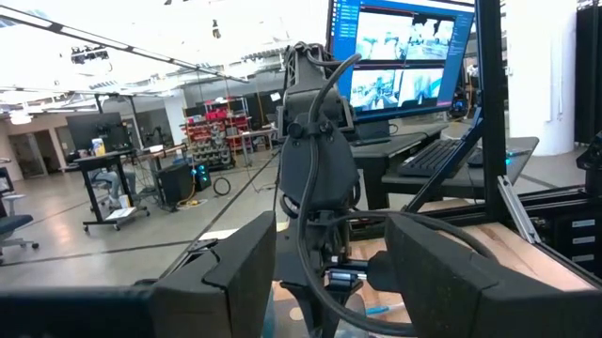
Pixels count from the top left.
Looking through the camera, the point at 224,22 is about 16.9 feet away.
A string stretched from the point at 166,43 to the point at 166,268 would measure 13.0 feet.
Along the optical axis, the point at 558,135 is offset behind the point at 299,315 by 10.8 feet.
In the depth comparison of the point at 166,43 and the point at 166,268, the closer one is the point at 166,268.
